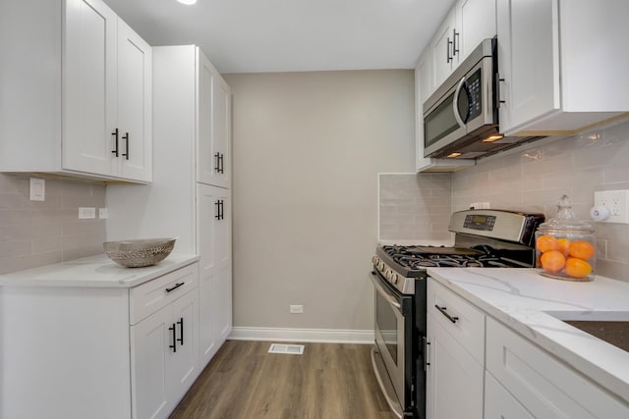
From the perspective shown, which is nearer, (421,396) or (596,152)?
(596,152)

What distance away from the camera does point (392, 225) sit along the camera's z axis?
242cm

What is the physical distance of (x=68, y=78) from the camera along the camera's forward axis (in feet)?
4.14

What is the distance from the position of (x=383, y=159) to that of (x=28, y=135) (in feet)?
7.56

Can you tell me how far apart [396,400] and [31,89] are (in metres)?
2.45

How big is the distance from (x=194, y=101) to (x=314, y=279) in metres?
1.73

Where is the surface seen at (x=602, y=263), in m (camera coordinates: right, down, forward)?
(1.18, 0.22, 1.09)

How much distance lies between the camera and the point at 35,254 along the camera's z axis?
4.64ft

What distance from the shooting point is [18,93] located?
126 cm

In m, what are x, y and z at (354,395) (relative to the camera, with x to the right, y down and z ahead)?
(0.26, 1.22, 1.74)

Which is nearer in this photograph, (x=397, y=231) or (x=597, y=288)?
(x=597, y=288)

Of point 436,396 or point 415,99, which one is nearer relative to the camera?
point 436,396

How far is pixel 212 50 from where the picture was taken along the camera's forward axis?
215cm

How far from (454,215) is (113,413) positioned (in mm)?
2409

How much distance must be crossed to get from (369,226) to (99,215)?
205 cm

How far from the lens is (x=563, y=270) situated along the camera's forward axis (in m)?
1.09

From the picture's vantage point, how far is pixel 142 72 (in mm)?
1762

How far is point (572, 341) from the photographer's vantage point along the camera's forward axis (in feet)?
1.94

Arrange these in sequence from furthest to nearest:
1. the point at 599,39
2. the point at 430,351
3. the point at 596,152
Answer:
the point at 430,351 > the point at 596,152 > the point at 599,39

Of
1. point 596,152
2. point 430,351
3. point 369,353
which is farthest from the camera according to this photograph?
point 369,353

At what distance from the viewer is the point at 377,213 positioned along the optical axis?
2.43 meters

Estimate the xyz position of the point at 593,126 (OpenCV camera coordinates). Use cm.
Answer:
(113, -34, 108)

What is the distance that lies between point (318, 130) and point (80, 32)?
1653mm
